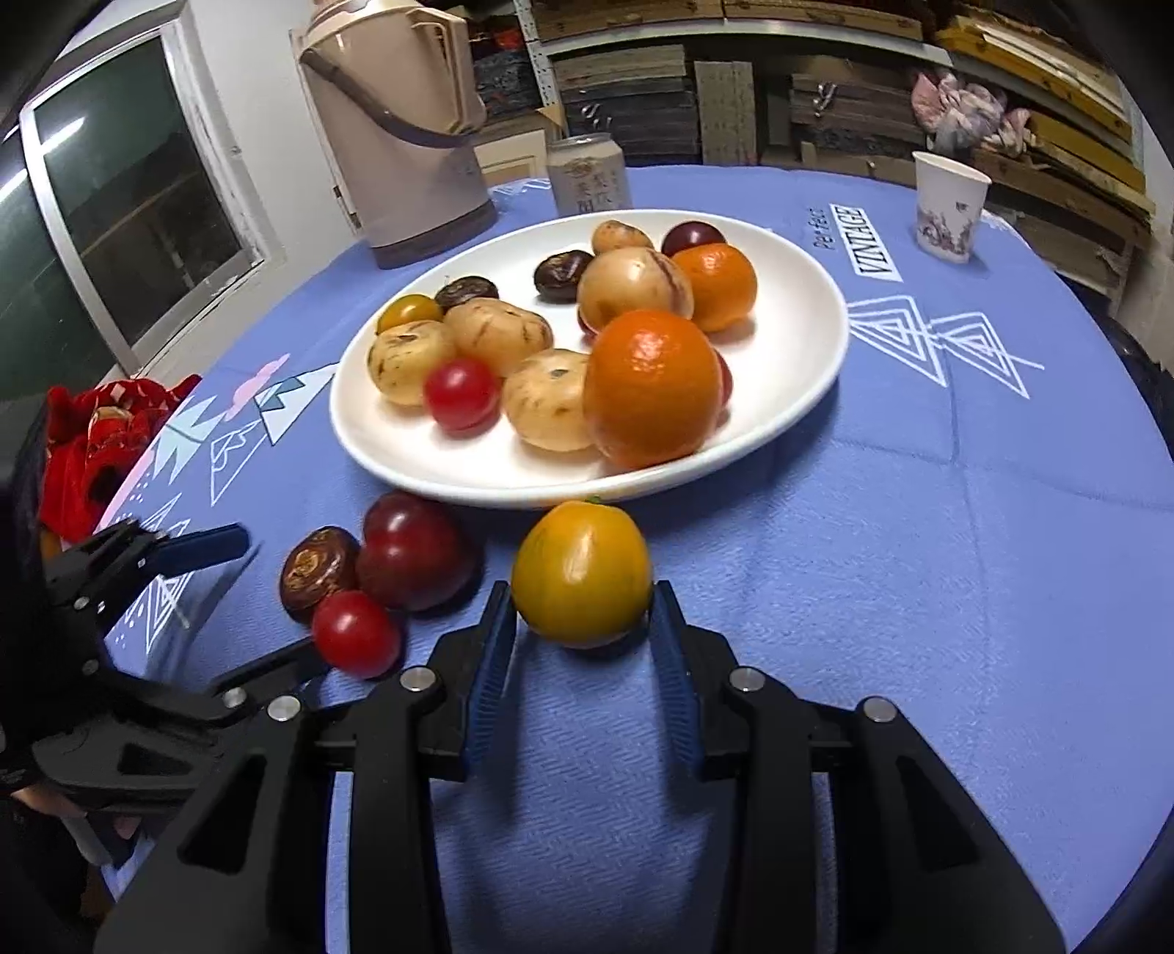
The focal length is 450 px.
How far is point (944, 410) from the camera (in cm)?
15.7
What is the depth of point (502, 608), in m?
0.108
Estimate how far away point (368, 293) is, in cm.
39.8
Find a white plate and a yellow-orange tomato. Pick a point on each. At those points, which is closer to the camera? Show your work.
White plate: pixel (808, 309), depth ≈ 18.5 cm
Yellow-orange tomato: pixel (584, 584), depth ≈ 10.3 cm
Compare the depths: 10.3 < 18.5
Closer: yellow-orange tomato
